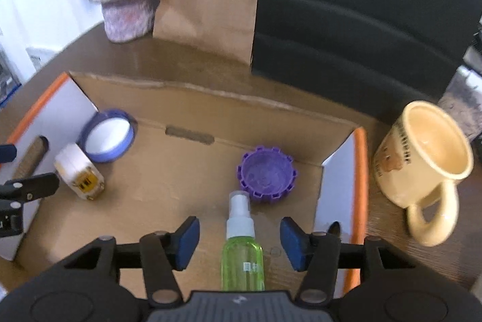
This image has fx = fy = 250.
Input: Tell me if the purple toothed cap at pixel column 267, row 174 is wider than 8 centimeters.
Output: No
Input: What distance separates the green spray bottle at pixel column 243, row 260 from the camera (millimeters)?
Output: 173 millimeters
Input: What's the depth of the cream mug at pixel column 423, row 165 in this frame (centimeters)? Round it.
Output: 18 centimeters
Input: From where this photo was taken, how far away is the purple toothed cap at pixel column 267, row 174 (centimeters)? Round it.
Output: 22 centimeters
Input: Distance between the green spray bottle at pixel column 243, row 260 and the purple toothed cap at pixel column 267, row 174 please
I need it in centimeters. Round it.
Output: 8 centimeters
